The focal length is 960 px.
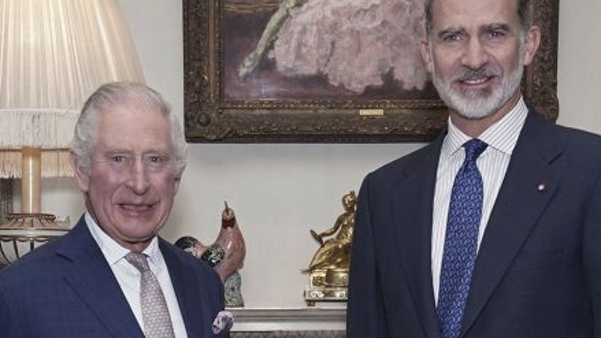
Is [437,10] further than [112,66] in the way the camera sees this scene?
No

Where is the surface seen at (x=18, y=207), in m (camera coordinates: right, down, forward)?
(-1.14, 0.15, 3.88)

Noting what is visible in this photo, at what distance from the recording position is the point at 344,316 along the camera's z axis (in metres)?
3.29

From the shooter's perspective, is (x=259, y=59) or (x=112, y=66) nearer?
(x=112, y=66)

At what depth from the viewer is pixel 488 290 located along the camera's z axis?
180 cm

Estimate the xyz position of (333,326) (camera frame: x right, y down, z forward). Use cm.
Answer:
(11, 55, 332)

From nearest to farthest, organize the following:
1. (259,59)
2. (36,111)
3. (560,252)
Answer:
(560,252), (36,111), (259,59)

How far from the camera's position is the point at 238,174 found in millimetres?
3601

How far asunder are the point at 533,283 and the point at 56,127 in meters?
1.26

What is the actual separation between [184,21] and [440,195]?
5.82ft

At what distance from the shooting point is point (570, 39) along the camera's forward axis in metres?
3.63

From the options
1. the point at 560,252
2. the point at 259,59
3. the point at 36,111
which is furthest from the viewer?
the point at 259,59

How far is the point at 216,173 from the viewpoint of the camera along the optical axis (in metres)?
3.60

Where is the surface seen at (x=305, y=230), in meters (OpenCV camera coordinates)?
(0.02, 0.23, 3.63)

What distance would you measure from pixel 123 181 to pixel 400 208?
1.92 ft

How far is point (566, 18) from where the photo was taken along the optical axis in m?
3.63

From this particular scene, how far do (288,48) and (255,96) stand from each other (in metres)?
0.21

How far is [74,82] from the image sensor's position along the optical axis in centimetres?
247

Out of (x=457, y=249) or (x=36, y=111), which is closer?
(x=457, y=249)

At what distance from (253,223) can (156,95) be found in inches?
71.0

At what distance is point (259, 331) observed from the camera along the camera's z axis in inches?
131

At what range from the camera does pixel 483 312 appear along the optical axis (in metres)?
1.81

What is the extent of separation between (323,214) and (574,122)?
1003 millimetres
